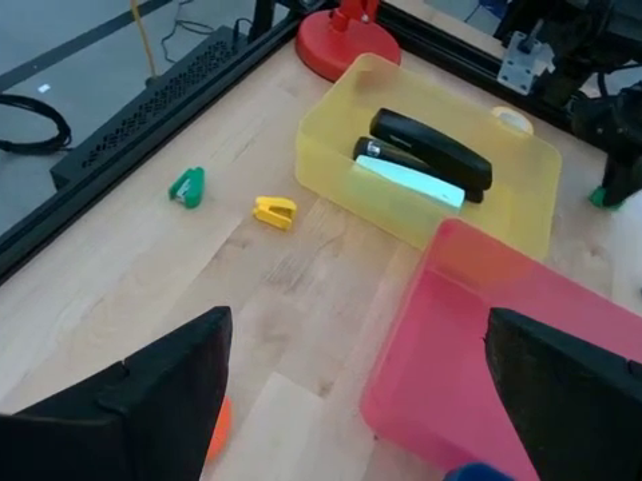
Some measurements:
1. Which one is closer up, pixel [498, 35] or pixel [361, 259]?
pixel [361, 259]
2. Guess how far pixel [554, 261] is from the lens.
19.0 in
3. Which sits in front relative to the camera, pixel [293, 150] or pixel [594, 432]?
pixel [594, 432]
4. Say the depth of pixel [314, 118].
17.5 in
5. How far off is pixel [250, 283] from whoever took this picture?
14.6 in
6. Please determine how far apart pixel [314, 118] and pixel [594, 432] are.
16.1 in
